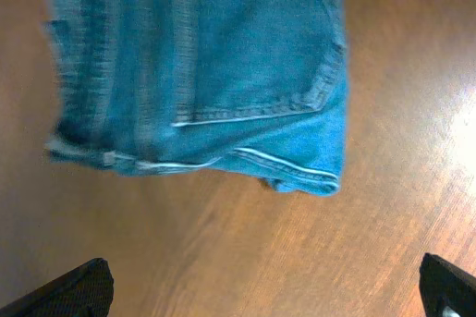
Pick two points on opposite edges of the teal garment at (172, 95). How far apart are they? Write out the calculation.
True size ≈ 26.3 cm
Edge pixels: (61, 95), (345, 97)
Size in pixels = √((345 − 61)² + (97 − 95)²) = 284 px
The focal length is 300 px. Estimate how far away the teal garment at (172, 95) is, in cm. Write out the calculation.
Distance from the camera = focal length × true size / size in pixels = 300 × 26.3 / 284 = 27.8 cm
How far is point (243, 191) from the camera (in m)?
0.322
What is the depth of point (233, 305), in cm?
34.2
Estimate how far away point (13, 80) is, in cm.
36.2
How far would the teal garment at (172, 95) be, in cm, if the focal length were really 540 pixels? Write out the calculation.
Distance from the camera = focal length × true size / size in pixels = 540 × 26.3 / 284 = 50.0 cm
